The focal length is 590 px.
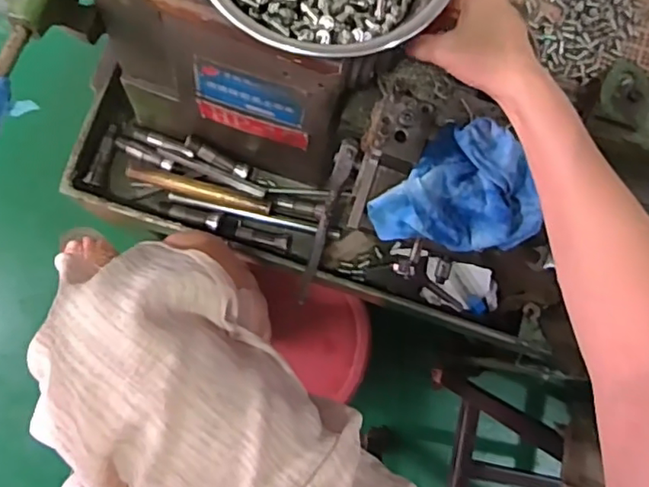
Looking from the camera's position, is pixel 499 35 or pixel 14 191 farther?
pixel 14 191

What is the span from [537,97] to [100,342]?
0.339 m

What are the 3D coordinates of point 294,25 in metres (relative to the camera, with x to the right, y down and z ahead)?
(-0.019, -0.138, 0.376)

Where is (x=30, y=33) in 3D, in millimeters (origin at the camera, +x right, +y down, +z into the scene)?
(-224, -161, 453)

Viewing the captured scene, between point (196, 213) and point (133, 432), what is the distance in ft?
0.993

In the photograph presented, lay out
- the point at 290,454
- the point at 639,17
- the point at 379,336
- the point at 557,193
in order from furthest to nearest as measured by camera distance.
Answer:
the point at 379,336 → the point at 639,17 → the point at 290,454 → the point at 557,193

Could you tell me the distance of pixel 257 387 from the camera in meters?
0.454

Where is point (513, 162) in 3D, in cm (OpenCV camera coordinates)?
(14.6, -6.3, 45.8)

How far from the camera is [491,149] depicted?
18.22 inches

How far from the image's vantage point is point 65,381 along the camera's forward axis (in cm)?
41.9

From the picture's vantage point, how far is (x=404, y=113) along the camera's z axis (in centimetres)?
44.6

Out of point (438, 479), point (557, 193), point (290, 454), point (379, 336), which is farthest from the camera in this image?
point (379, 336)

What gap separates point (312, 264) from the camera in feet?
2.051

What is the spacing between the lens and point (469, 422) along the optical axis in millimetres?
1146

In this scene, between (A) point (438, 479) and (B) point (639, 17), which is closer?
(B) point (639, 17)

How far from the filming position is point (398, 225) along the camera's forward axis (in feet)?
1.522

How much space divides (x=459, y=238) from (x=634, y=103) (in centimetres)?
16.5

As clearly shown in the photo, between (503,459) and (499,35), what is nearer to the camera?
(499,35)

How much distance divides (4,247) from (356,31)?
129.3 centimetres

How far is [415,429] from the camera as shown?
1317 mm

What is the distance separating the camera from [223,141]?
0.656 meters

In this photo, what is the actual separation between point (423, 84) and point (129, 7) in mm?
253
